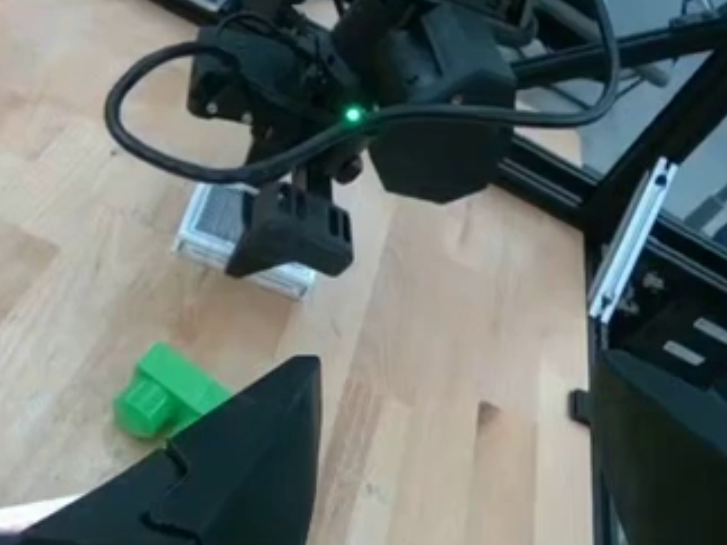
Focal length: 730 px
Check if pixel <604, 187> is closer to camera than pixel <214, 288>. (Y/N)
N
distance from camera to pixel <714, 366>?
29.2 inches
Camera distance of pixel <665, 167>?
24.3 inches
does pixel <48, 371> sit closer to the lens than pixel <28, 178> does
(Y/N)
Y
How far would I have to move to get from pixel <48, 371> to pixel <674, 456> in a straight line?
14.1 inches
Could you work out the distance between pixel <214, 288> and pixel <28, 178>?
5.2 inches
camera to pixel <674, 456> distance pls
3.1 inches
